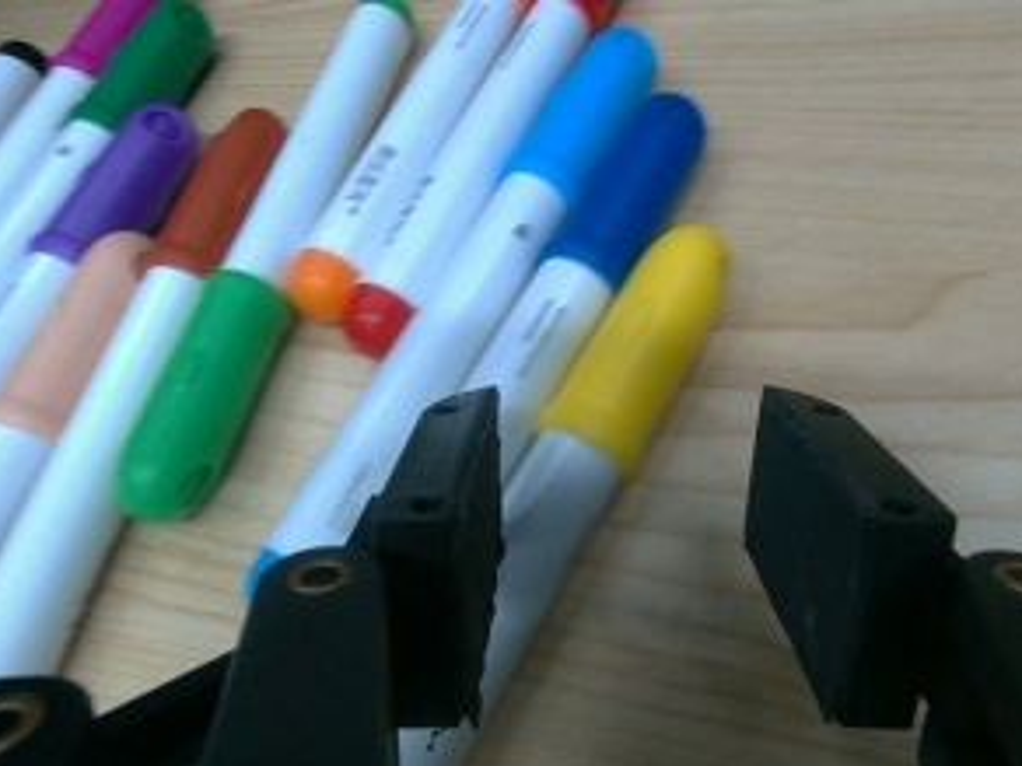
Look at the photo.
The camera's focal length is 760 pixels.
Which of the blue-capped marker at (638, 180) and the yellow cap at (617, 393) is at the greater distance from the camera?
The blue-capped marker
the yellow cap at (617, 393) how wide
~0.016 m
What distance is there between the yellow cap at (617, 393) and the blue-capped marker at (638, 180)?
~0.046 m
